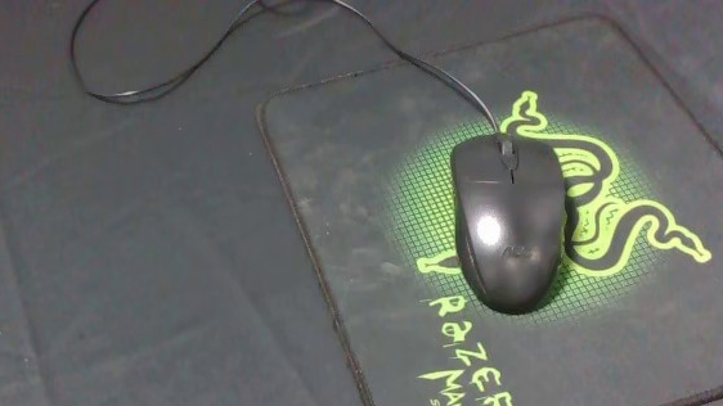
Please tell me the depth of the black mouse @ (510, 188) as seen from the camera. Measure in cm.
40.2
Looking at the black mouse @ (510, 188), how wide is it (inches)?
2.1
